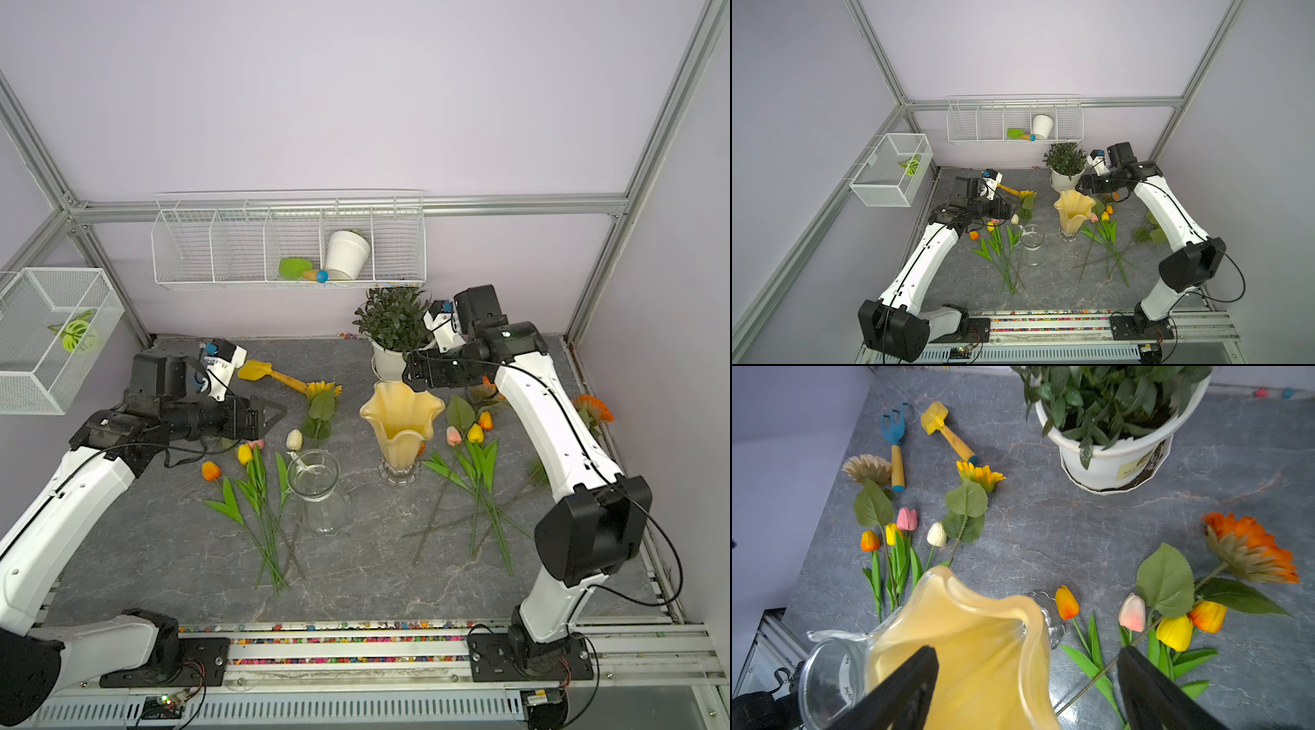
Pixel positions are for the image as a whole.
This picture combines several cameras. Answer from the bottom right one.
Distance from the claw tips to the orange flower at [1248, 548] is estimated at 27.5 cm.
